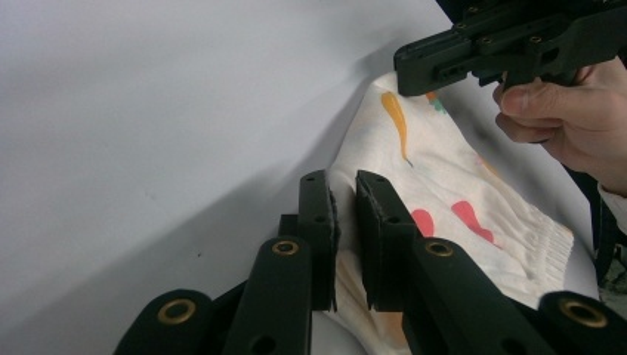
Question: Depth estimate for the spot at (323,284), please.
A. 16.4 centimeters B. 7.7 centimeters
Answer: B

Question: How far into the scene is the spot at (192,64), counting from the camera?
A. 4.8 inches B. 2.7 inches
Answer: A

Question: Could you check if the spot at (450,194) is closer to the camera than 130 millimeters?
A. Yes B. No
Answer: B

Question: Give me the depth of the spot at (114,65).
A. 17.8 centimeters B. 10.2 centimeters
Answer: B

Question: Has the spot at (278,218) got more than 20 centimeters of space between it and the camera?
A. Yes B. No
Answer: B

